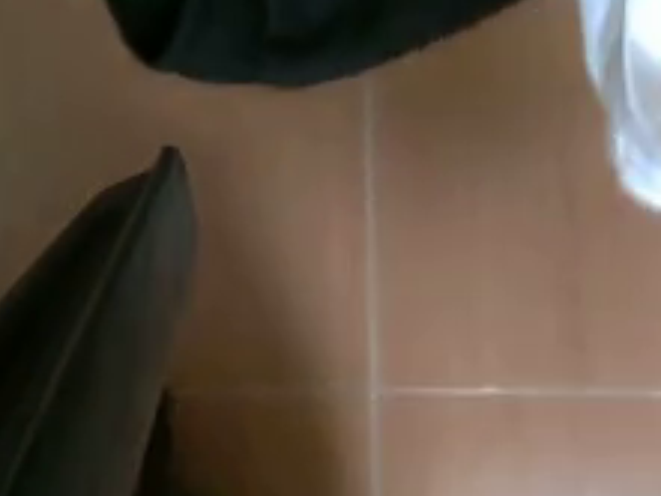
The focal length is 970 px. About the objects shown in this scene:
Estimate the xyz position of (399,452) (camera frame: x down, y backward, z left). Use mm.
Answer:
(159, -762, -56)

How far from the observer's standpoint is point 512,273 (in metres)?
0.725

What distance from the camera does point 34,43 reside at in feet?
2.678

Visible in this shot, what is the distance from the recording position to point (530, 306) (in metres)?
0.723

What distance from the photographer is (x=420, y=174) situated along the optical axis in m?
0.738

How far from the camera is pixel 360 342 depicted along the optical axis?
762 mm

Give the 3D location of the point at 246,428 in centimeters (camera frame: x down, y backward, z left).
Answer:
(14.3, -79.5, 6.2)

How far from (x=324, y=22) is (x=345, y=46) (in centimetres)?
1.3

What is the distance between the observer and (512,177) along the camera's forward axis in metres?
0.720

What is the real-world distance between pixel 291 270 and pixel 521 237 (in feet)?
0.593

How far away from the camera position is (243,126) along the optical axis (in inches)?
30.47

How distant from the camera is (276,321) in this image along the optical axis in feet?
2.561

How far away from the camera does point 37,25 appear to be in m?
0.815

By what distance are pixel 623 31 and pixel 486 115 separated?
36.8cm

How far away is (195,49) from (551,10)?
37.7cm

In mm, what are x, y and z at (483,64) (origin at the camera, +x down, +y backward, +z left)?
(-138, -721, -116)
